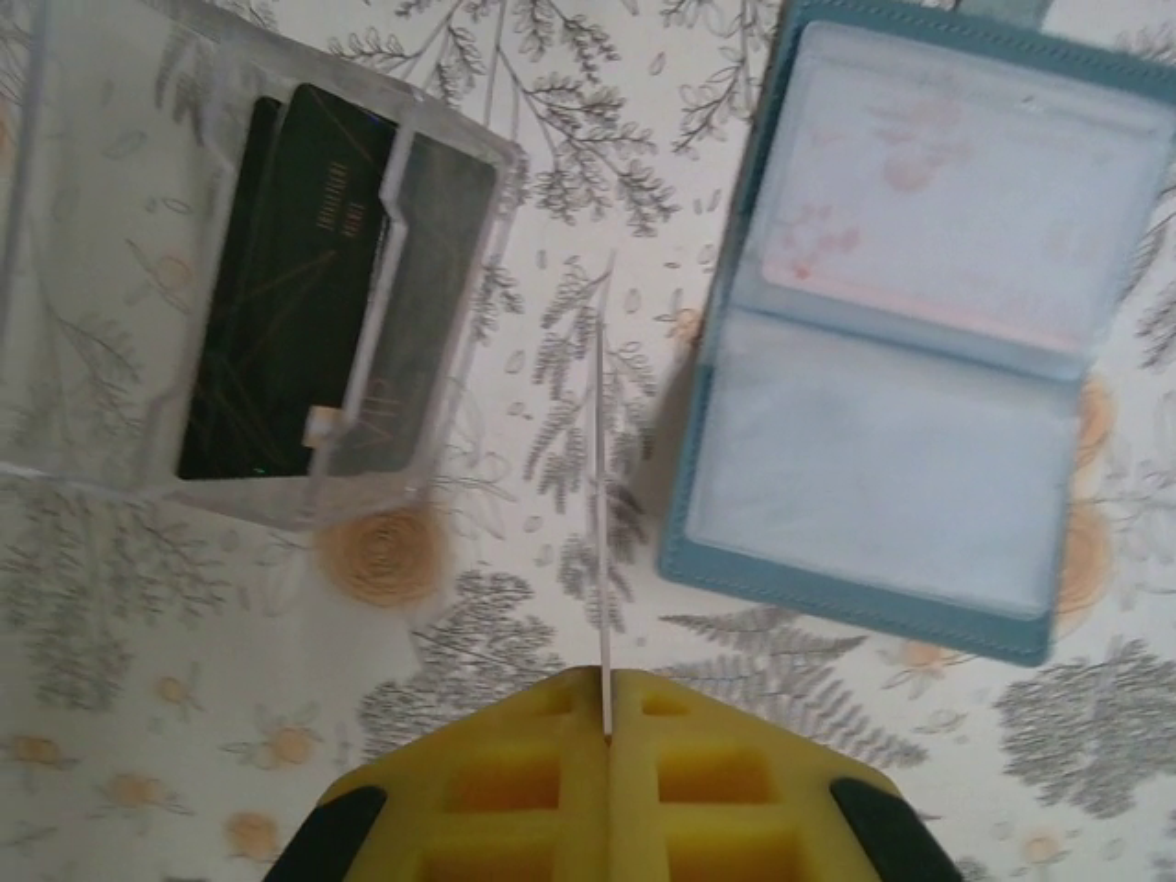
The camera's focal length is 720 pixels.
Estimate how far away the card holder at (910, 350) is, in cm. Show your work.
True size ≈ 10.0 cm
Opposite edges: (719, 260), (1093, 355)
Apparent size = √((1093 − 719)² + (355 − 260)²) = 386 px
Distance = focal length × true size / apparent size = 720 × 10.0 / 386 = 18.7 cm
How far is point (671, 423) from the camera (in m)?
0.204
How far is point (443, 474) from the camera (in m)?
0.211
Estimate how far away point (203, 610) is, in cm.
22.3
